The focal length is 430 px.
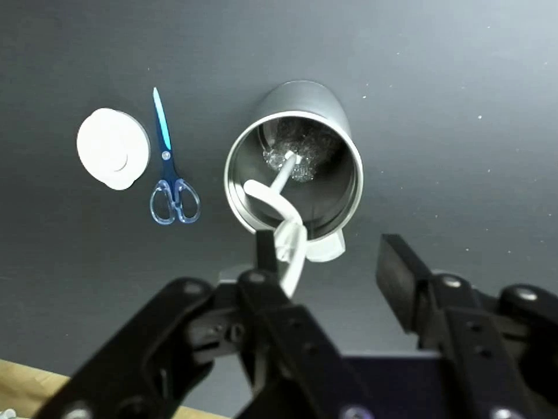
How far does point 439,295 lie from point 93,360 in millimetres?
90

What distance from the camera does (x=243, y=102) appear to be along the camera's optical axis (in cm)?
46.9

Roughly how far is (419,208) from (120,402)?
0.46 m

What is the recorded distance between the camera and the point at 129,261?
54.7 cm

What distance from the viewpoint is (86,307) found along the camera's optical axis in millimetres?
577

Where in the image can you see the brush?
[278, 201]

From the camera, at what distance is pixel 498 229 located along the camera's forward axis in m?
0.50

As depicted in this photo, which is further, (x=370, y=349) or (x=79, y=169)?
(x=370, y=349)

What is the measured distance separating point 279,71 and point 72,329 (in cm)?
45.4

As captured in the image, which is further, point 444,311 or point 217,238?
point 217,238

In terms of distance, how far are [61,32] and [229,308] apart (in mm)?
464

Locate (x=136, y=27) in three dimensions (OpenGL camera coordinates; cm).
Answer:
(-15.3, 19.6, -45.0)

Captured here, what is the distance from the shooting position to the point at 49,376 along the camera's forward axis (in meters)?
1.59

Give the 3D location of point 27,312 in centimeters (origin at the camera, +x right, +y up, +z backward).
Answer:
(-36.0, -14.8, -58.8)

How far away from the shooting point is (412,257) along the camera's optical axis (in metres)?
0.15

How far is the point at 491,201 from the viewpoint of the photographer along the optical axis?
48.9 centimetres

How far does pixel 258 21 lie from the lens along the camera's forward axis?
0.44 meters

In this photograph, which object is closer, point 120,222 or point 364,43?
point 364,43
